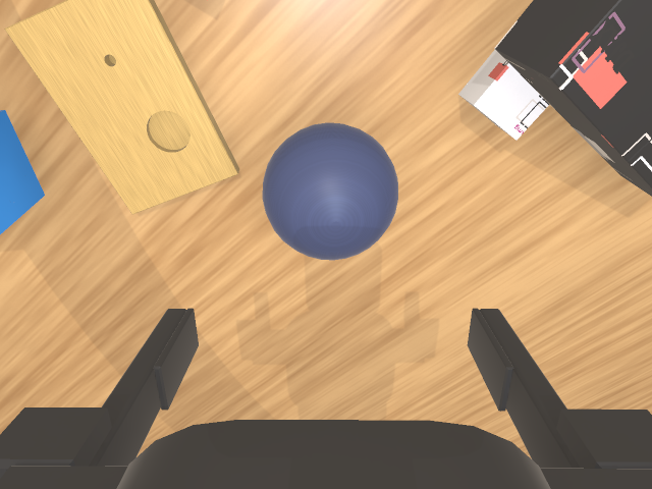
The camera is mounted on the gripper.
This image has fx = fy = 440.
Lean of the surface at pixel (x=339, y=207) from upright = 78°
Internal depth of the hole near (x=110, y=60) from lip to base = 6 mm
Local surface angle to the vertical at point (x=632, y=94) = 74°
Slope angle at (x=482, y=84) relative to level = 90°
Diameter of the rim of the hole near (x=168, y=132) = 21 mm
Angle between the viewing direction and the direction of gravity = 32°
